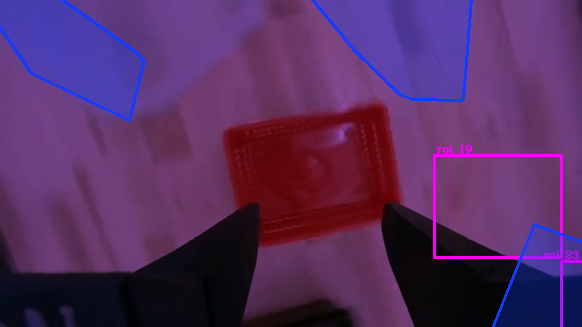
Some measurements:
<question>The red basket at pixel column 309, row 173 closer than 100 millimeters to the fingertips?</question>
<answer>No</answer>
